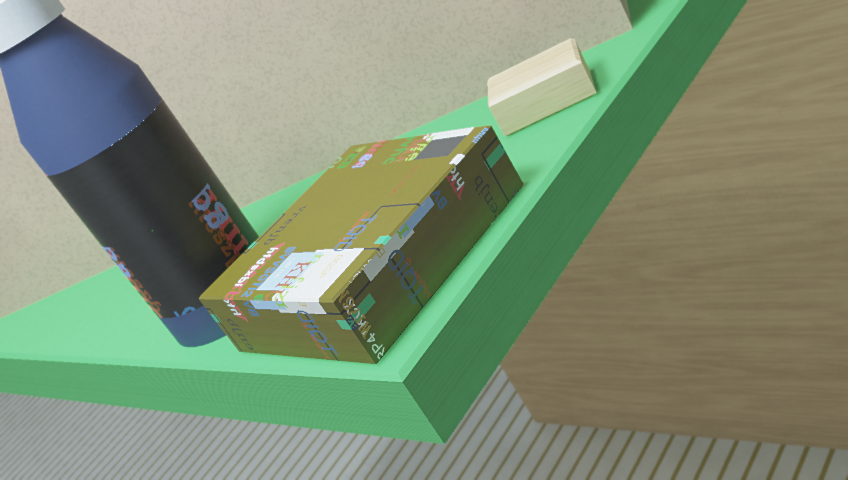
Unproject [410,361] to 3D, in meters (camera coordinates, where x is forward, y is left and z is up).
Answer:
(0.304, 0.004, -0.036)

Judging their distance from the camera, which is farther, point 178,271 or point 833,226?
point 833,226

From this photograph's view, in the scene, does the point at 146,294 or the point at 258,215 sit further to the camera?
the point at 258,215

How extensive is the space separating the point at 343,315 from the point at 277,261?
0.050m

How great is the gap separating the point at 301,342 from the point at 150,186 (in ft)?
0.261

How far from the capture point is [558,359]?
1432 mm

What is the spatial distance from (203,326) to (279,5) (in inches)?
5.63

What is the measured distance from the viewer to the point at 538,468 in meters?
1.483

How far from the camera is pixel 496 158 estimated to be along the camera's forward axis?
0.349m

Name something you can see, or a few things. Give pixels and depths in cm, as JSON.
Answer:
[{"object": "bottle", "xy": [121, 163], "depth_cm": 35.0}, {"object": "block", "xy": [540, 87], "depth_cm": 38.8}]

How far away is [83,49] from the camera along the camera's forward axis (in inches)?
13.66

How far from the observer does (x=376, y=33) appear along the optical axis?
43.7 cm

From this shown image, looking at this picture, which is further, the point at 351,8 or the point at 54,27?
the point at 351,8

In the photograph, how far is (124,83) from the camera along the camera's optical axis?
0.350m

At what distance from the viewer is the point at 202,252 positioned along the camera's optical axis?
0.369m

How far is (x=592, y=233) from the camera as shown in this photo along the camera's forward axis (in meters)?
1.228

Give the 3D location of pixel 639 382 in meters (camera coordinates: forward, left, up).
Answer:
(1.367, -0.285, -0.188)

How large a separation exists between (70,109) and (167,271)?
66 millimetres
